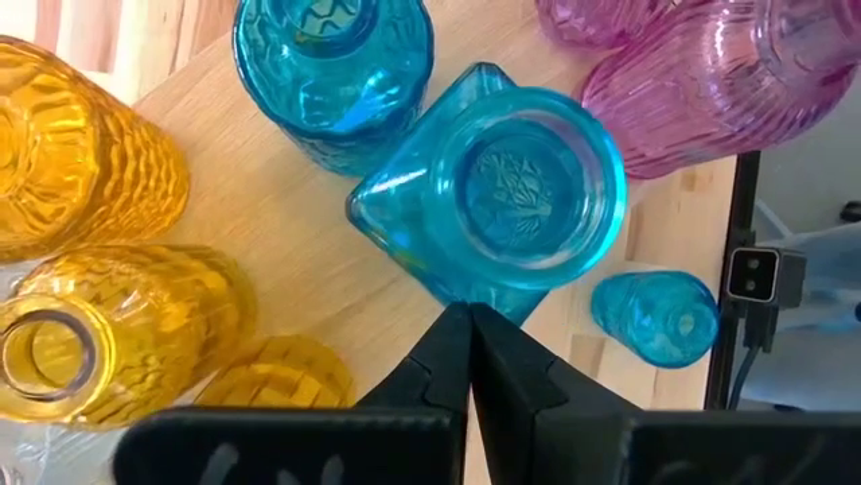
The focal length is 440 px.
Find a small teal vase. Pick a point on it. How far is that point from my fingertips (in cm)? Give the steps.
Where the fingertips would meet: pixel (473, 322), depth ≈ 11.0 cm
Small teal vase: pixel (332, 54), depth ≈ 12.4 cm
Ahead = object depth - fingertip depth = 12.4 - 11.0 = 1.4 cm
Right of the fingertips ≈ -3.9 cm
Down from the fingertips ≈ -7.4 cm
Distance = √(ahead² + right² + down²) = √(1.4² + (-3.9)² + (-7.4)²) = 8.5 cm
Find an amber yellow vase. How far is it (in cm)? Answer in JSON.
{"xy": [288, 372], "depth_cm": 17.3}
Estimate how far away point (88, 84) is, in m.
0.15
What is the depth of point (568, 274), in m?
0.10
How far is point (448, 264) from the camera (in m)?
0.12
